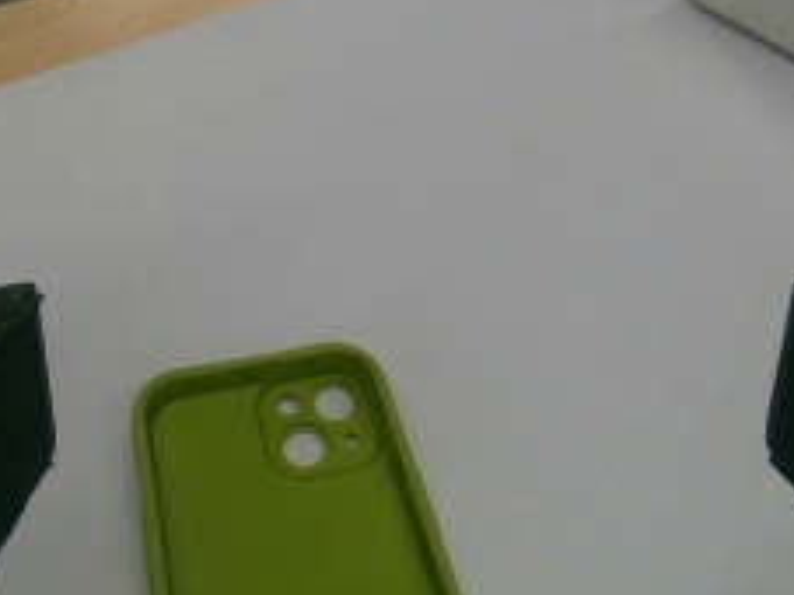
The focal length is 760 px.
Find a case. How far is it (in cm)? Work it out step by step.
Location: (295, 544)
Endpoints: (144, 546), (432, 510)
Apparent span = sqrt((432 - 144)**2 + (546 - 510)**2) = 290 px
Actual span ~ 7.8 cm
Depth = focal length * actual span / apparent span = 760 * 7.8 / 290 = 20.4 cm
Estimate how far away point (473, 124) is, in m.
0.340
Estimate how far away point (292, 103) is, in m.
0.340
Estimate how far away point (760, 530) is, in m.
0.223
